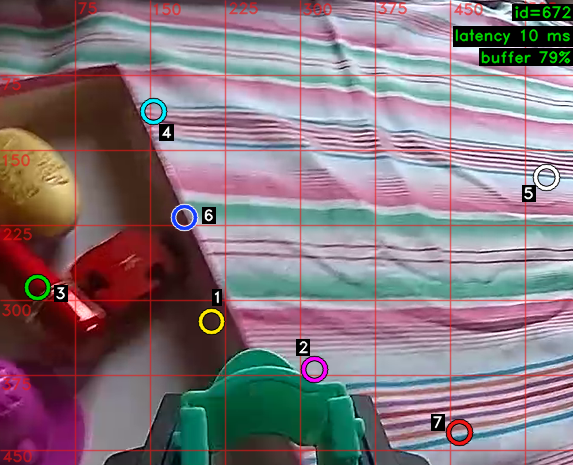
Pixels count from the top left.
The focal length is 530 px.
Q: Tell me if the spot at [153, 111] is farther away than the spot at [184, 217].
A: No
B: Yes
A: B
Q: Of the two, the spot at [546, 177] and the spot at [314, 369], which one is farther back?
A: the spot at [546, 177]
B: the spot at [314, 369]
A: A
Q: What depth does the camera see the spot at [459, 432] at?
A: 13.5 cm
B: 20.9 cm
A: B
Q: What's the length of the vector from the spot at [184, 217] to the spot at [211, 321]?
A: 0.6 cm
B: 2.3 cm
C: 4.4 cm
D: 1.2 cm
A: C
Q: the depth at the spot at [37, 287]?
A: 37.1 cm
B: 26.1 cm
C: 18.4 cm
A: C
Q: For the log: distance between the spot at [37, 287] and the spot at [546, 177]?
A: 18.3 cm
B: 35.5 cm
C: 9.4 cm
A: B
